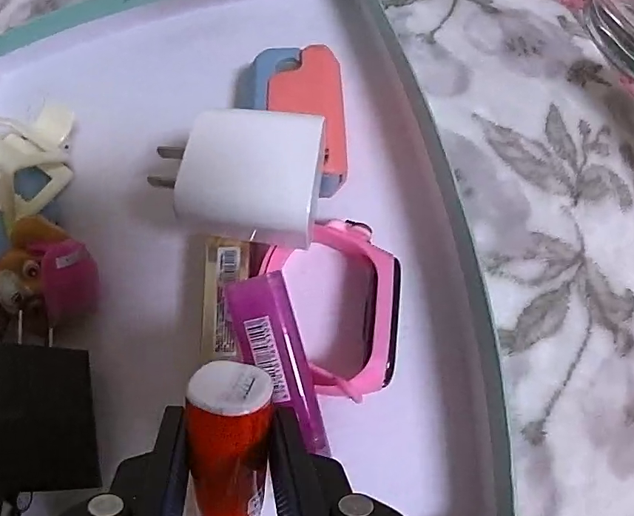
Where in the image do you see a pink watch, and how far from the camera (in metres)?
(357, 312), 0.165 metres

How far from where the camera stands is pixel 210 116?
0.458 ft

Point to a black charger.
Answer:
(39, 416)

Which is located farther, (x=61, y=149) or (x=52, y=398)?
(x=61, y=149)

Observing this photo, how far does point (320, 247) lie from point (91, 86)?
156 mm

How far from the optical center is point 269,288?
0.132 m

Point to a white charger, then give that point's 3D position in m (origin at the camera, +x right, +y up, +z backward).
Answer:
(254, 179), at (-0.018, 0.023, -0.131)

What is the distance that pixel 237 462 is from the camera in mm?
101

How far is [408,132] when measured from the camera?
0.188m

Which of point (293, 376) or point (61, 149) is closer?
point (293, 376)

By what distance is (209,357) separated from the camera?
0.140m

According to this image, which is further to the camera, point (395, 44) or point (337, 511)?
point (395, 44)

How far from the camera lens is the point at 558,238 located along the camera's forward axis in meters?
0.177

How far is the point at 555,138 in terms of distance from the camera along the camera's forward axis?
19.6 cm

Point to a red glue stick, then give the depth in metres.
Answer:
(226, 475), 0.103 metres

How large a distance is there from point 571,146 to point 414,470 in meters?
0.164

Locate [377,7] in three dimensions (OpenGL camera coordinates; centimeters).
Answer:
(3.3, 11.7, -19.1)

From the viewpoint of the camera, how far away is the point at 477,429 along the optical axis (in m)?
0.147

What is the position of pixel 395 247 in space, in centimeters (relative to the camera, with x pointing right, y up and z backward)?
(3.0, 0.4, -17.4)

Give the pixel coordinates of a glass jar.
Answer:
(629,13)

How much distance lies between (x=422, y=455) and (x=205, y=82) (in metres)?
0.190

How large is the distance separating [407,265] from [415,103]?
0.065 metres
